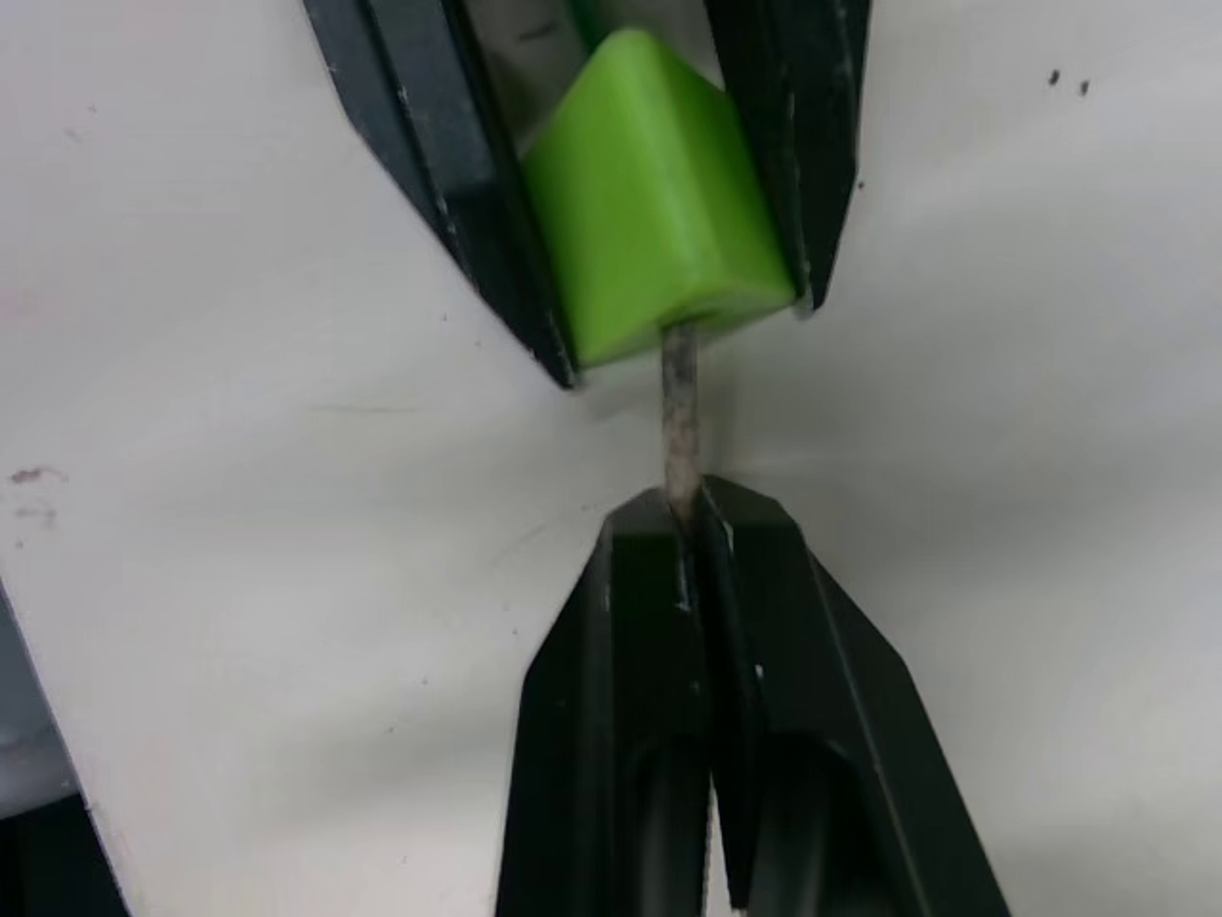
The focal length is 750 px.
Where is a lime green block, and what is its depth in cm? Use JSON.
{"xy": [652, 211], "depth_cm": 7.6}
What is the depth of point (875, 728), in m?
0.06
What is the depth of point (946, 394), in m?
0.10
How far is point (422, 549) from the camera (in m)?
0.10
